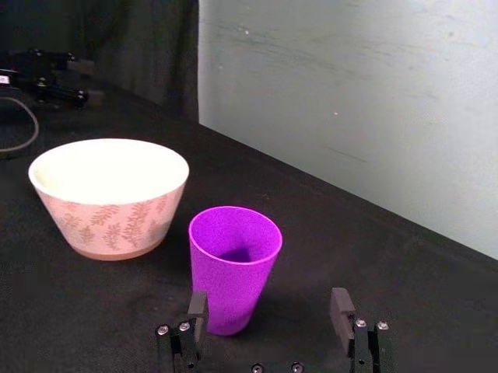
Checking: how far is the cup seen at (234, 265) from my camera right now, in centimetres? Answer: 18.9
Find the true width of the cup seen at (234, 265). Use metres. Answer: 0.056
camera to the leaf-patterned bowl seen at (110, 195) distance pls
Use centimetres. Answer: 33.7
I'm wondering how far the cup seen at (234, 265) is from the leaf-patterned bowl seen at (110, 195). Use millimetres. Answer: 210
